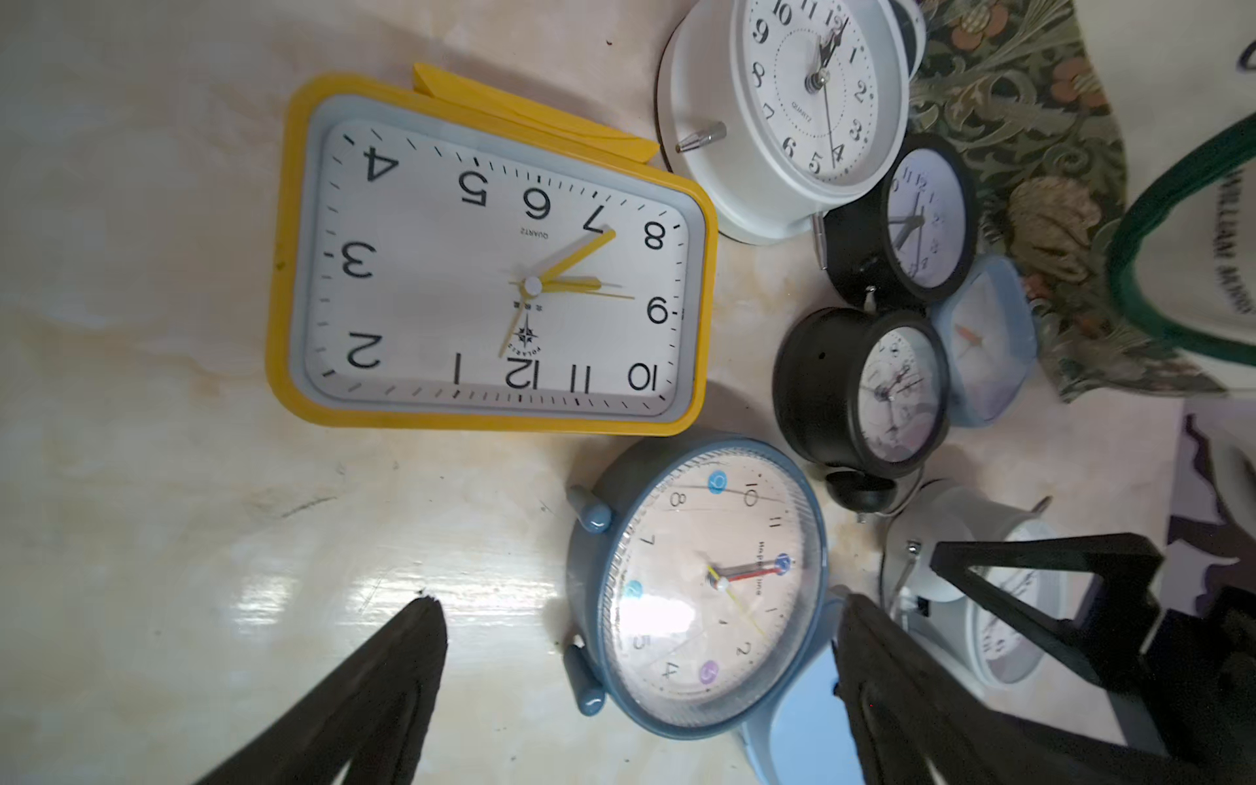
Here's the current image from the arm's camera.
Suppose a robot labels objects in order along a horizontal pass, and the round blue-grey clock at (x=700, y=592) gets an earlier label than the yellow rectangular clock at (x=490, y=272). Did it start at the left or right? Right
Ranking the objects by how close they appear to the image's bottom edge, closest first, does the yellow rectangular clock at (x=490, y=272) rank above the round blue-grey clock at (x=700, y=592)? No
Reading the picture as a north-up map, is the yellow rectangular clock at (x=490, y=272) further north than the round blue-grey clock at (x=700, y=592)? Yes
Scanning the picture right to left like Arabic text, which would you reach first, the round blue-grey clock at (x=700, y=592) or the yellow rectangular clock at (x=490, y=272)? The round blue-grey clock
